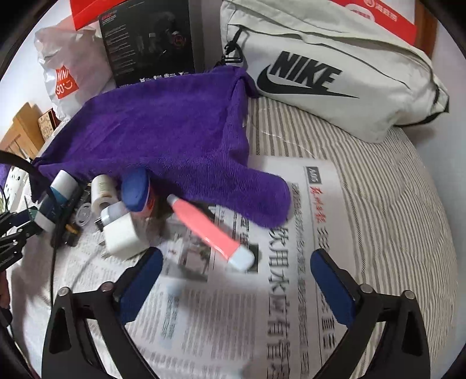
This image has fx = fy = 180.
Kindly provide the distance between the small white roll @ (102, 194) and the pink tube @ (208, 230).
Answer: Around 104mm.
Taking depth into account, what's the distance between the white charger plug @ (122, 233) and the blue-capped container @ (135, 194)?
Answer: I'd say 32mm.
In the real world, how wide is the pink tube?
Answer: The pink tube: about 15mm.
